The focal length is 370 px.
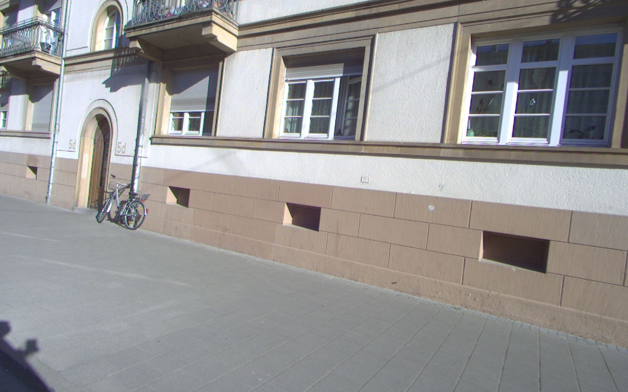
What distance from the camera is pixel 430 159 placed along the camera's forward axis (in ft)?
19.3

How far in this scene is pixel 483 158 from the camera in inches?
215

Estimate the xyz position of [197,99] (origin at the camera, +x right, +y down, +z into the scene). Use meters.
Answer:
(-2.84, -2.26, 9.05)

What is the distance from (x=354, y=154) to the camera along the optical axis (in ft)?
21.6

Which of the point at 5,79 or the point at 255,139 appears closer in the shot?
the point at 255,139

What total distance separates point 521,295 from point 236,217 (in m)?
5.38

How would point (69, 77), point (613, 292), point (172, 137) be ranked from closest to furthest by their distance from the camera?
point (613, 292) → point (172, 137) → point (69, 77)

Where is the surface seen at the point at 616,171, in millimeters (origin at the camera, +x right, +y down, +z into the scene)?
(3796, -294, 4704)

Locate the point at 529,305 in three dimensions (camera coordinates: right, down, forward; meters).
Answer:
(2.93, 1.44, 5.03)

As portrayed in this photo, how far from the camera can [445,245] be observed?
567 cm

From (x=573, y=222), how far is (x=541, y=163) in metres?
0.85

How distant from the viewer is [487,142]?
568 cm

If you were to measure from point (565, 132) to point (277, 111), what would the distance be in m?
4.93

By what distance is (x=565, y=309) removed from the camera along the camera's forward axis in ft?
15.9

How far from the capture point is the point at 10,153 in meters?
14.0

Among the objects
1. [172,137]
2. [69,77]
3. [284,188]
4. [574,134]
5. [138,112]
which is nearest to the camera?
[574,134]

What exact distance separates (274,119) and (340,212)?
239 cm

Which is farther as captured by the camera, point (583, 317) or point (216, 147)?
point (216, 147)

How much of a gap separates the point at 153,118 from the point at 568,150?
893cm

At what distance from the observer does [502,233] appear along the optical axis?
17.2ft

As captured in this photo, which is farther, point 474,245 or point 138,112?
point 138,112

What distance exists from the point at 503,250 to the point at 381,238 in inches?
71.6

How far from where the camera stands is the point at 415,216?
591cm
